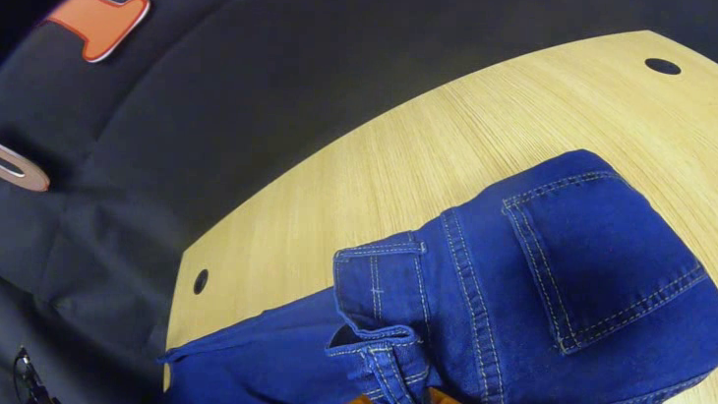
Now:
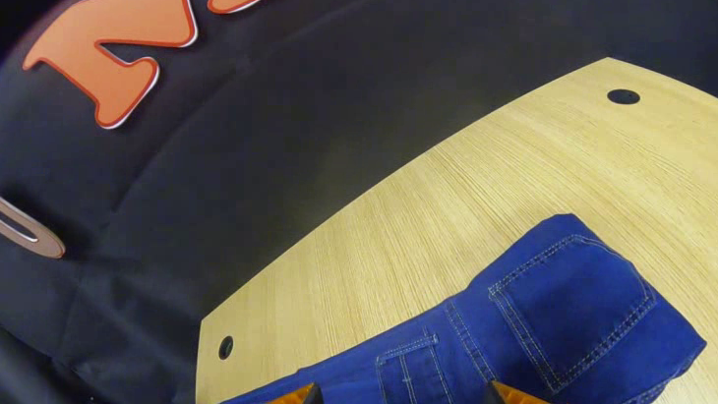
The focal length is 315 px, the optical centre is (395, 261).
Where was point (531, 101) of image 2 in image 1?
[559, 52]
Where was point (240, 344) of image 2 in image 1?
[214, 279]
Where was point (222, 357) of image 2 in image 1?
[196, 292]
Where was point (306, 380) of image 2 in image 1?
[270, 324]
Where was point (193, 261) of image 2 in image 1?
[174, 191]
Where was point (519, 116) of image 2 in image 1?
[544, 64]
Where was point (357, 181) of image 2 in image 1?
[355, 112]
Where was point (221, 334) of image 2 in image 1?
[198, 267]
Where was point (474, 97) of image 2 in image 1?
[496, 38]
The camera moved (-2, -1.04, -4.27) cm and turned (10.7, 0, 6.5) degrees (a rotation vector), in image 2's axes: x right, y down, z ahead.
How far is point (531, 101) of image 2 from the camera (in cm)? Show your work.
Same point in image 1: (559, 52)
Lens distortion: too large to triangulate
Estimated depth ≈ 43.2 cm
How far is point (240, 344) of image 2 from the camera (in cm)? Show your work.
Same point in image 1: (214, 279)
Lens distortion: too large to triangulate
Estimated depth ≈ 49.0 cm
